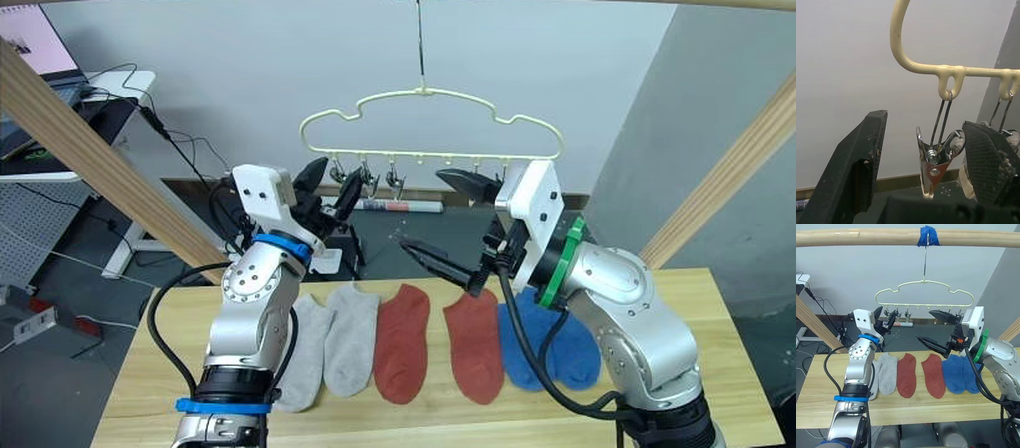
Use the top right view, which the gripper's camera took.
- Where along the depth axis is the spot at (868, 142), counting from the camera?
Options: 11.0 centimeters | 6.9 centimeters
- 6.9 centimeters
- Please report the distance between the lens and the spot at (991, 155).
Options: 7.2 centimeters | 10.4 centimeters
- 7.2 centimeters
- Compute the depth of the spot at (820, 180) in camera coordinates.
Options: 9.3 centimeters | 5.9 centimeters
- 5.9 centimeters
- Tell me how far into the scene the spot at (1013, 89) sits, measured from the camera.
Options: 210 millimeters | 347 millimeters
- 210 millimeters
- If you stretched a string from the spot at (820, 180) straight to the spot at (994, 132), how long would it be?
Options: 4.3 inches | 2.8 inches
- 2.8 inches
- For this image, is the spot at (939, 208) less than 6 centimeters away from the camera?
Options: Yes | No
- Yes
